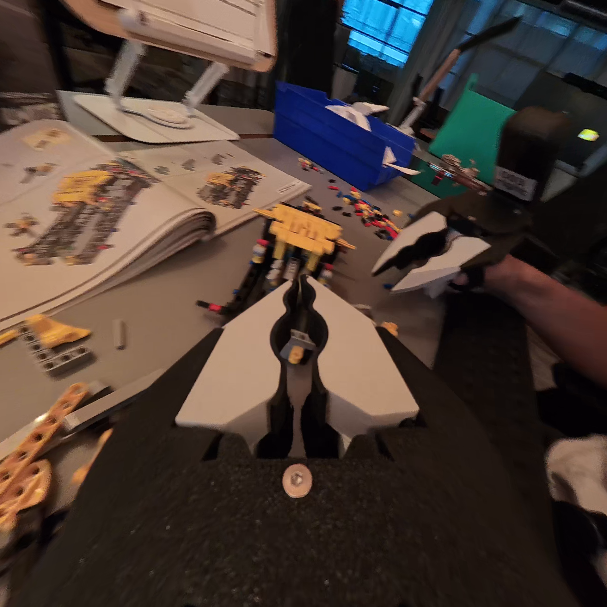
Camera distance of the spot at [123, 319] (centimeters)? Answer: Approximately 18.8 cm.
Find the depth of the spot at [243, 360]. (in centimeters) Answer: Approximately 8.2 cm.
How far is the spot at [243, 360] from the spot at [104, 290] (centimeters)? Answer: Approximately 18.3 cm.
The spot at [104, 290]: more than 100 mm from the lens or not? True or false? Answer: True.
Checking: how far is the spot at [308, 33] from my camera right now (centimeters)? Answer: Approximately 117.2 cm.
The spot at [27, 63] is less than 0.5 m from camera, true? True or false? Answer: True.
